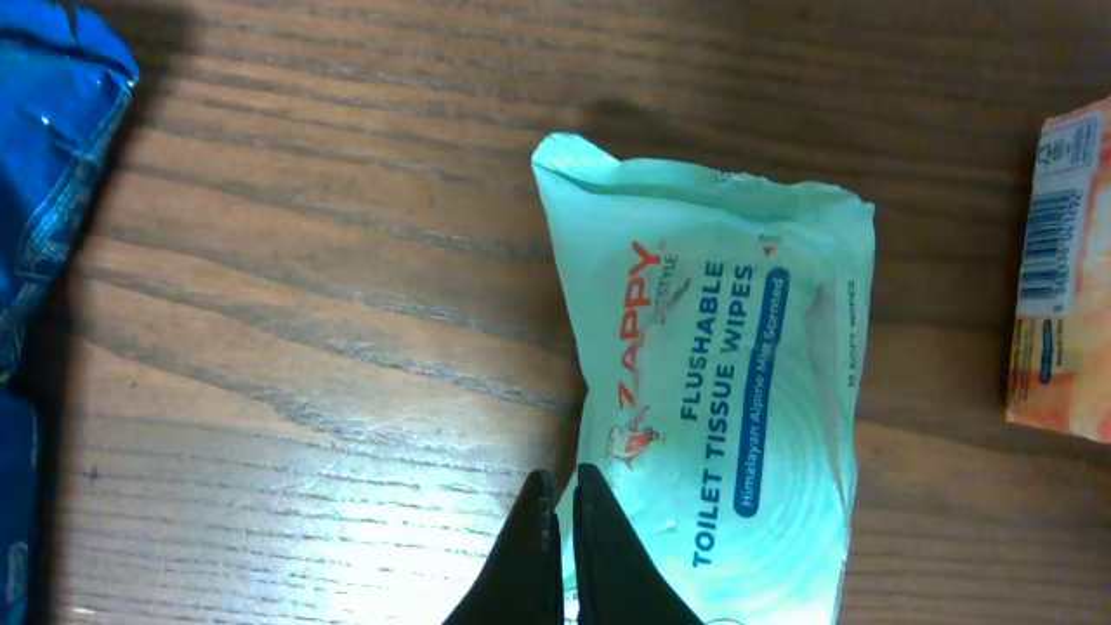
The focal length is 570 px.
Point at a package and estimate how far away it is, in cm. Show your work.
Location: (1059, 393)
Edges: (1058, 117), (1058, 431)
Apparent size = 431 - 117 = 314 px
Actual size ≈ 7.3 cm
Distance from the camera = focal length * actual size / apparent size = 570 * 7.3 / 314 = 13.3 cm
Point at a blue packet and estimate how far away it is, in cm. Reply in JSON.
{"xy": [66, 63], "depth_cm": 12.0}
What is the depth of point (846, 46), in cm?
13.8
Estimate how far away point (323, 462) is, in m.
0.143
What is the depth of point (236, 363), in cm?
14.1
